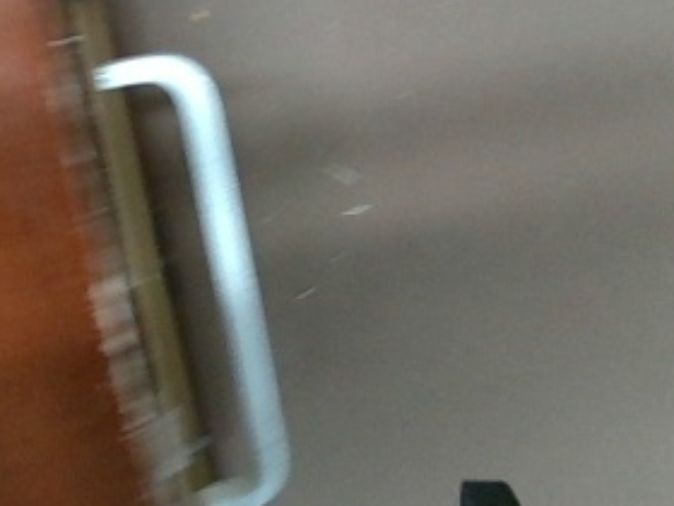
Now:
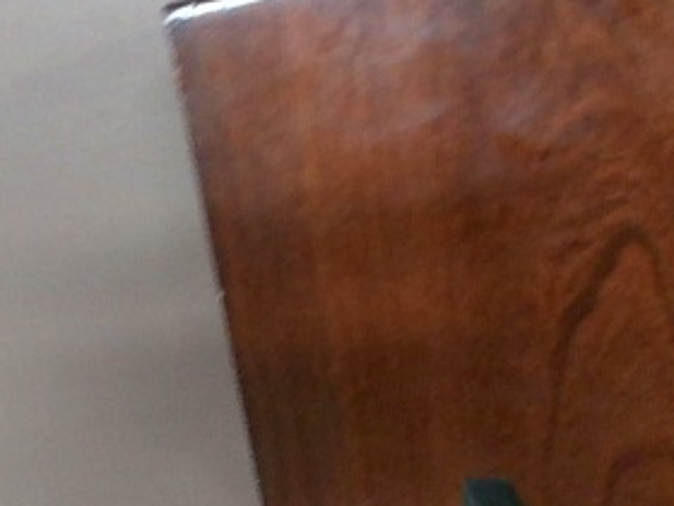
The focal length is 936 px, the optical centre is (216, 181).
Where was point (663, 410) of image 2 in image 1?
out of view
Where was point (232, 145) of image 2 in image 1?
out of view
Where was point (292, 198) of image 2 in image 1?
out of view
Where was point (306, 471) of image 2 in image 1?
out of view
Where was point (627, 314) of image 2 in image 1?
out of view
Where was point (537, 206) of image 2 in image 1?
out of view
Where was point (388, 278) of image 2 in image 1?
out of view
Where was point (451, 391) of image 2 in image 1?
out of view
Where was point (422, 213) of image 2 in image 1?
out of view
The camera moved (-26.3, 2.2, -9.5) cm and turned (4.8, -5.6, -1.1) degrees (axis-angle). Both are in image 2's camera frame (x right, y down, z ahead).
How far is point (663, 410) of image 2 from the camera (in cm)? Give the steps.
In image 1: out of view, so can't triangulate
Depth by eye ≈ 36.1 cm
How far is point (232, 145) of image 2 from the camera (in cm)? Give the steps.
In image 1: out of view, so can't triangulate
Depth by eye ≈ 35.3 cm
